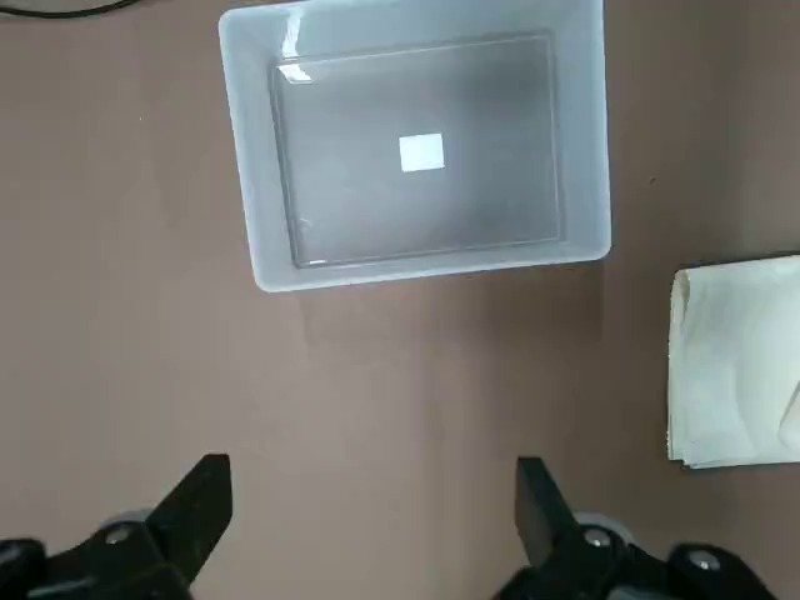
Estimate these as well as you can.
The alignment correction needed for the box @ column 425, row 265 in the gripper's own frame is 25 millimeters to the right and 50 millimeters up.
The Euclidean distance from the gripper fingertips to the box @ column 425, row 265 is 330 millimeters.
